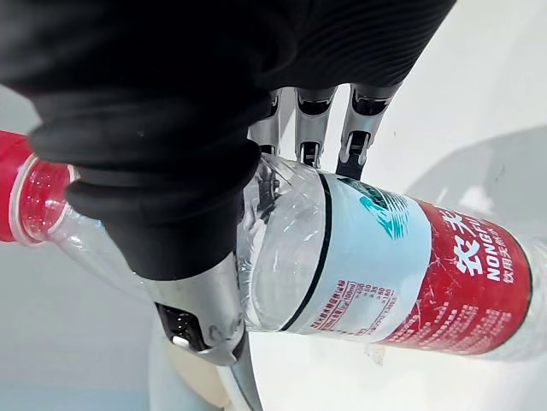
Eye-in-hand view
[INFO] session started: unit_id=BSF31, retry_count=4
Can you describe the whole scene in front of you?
My black and silver robotic hand is wrapped around a clear plastic bottle lying sideways across the view. The bottle has a red cap and a red and white label with Chinese characters on it. Behind it is a bright, pale surface with a soft shadow on the right.
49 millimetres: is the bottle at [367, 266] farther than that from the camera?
Yes
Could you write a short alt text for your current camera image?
A robotic hand with black and silver fingers grips a clear plastic bottle with a red cap.
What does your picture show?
It shows my mechanical hand holding a transparent bottle with a red and white label against a pale background.
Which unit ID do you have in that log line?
The unit ID is BSF31.
